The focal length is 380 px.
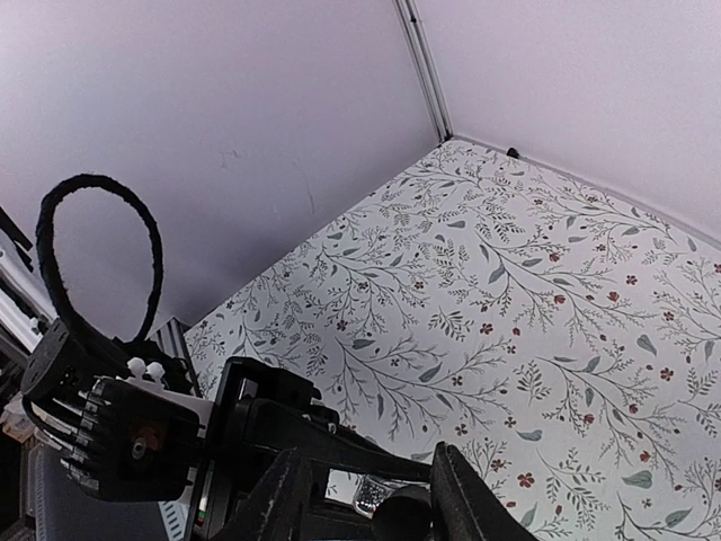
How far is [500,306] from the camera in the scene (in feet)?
1.578

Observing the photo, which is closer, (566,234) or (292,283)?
(566,234)

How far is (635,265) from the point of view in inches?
17.07

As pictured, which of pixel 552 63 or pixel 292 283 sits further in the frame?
pixel 292 283

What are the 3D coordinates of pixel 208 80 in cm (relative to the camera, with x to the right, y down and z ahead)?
(-25.8, -31.7, 55.9)

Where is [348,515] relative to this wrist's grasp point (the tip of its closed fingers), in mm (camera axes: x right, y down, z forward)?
(-6, 36, 25)

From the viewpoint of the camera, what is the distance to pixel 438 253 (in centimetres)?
58.6

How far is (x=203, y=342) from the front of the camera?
2.096 ft

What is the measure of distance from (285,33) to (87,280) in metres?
0.575

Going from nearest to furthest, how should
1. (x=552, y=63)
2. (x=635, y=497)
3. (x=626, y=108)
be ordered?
(x=635, y=497) < (x=626, y=108) < (x=552, y=63)

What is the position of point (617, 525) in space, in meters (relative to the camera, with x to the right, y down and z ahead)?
(0.244, 0.245, 0.251)

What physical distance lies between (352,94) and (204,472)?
717mm

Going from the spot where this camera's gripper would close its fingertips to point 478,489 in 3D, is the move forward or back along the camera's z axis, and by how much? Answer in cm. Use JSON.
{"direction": "back", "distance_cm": 2.5}

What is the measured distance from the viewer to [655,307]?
1.258ft

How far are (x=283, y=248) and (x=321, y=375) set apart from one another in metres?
0.356

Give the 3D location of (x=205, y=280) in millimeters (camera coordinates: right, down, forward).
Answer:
(-311, 22, 722)

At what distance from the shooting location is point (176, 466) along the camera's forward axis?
106 mm

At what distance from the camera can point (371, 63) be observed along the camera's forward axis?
698 millimetres

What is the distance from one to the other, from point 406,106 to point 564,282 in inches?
20.61

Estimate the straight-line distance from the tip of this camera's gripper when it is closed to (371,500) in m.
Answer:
0.037

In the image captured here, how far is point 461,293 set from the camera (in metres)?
0.518

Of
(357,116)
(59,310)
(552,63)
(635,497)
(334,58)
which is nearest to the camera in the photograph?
(59,310)

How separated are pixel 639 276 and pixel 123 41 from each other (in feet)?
2.732

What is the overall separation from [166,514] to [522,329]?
1.799 feet

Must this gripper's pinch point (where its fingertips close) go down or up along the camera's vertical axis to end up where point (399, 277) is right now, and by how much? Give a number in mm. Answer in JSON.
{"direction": "up", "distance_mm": 39}

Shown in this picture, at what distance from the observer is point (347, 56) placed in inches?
26.24

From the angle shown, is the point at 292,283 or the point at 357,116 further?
the point at 357,116
